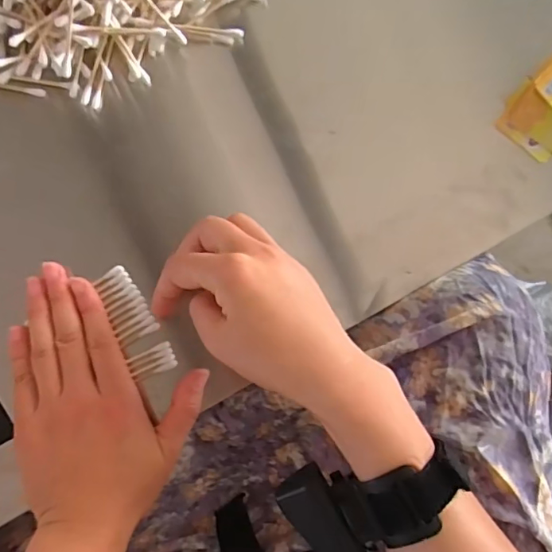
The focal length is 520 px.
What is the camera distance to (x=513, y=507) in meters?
0.279

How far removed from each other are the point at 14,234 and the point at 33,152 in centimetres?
26.9

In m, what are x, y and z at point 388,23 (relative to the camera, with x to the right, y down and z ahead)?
(0.109, -0.242, 0.535)

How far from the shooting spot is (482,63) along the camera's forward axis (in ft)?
1.568

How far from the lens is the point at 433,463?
255mm

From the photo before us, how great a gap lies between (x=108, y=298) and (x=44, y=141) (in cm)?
151.1

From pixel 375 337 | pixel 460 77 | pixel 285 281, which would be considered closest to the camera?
pixel 285 281

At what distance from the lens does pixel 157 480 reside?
312 mm

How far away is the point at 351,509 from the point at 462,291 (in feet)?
0.510

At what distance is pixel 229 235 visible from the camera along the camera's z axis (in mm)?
306

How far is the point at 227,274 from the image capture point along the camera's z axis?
27.3cm

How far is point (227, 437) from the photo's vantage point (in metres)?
0.381

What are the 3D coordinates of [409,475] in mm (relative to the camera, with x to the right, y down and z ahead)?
(66, 98, 249)

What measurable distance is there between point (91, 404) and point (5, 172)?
1589mm

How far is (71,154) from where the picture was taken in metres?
1.714

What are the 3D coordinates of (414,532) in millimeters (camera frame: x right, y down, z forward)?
(68, 126, 245)

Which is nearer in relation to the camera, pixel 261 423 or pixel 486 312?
pixel 486 312

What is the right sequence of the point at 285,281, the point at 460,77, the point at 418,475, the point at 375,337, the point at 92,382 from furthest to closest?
the point at 460,77 → the point at 375,337 → the point at 92,382 → the point at 285,281 → the point at 418,475

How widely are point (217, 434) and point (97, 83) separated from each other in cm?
25.5

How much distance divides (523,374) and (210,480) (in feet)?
0.805

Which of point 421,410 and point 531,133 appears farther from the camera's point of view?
point 531,133

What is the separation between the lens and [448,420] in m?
0.310

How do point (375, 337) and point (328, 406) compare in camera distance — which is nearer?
point (328, 406)
